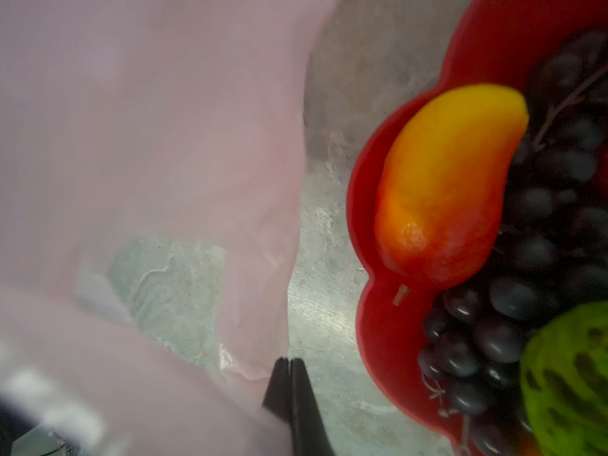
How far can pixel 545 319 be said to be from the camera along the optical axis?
0.372ft

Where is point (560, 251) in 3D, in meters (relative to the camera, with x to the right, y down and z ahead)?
(0.106, 0.009, 0.113)

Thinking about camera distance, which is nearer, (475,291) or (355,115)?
(475,291)

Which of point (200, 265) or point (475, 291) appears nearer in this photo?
point (475, 291)

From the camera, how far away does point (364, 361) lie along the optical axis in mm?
144

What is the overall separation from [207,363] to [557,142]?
299 mm

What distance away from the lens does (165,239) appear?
24.8cm

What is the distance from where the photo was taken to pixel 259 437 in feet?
0.202

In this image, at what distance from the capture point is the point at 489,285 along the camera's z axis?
124 millimetres

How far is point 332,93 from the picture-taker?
17.5 cm

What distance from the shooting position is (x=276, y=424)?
0.066m

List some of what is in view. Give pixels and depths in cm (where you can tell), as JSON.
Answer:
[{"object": "dark grapes", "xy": [559, 236], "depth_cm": 11.3}, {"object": "green bumpy ball", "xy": [606, 379]}]

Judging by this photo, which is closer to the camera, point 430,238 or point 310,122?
point 430,238

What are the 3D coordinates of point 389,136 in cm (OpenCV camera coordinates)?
(3.9, -3.9, 12.1)

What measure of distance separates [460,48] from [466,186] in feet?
0.184

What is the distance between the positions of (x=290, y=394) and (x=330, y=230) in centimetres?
12.6

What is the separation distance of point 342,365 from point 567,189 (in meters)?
0.170

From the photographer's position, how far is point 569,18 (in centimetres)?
11.3
